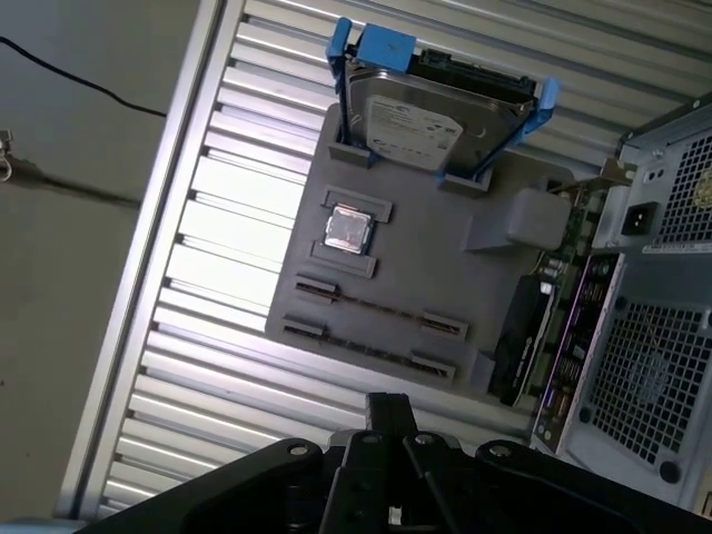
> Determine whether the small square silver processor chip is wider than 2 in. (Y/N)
N
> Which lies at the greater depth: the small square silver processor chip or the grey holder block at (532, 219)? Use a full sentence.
Looking at the small square silver processor chip and the grey holder block at (532, 219), the one further back is the small square silver processor chip.
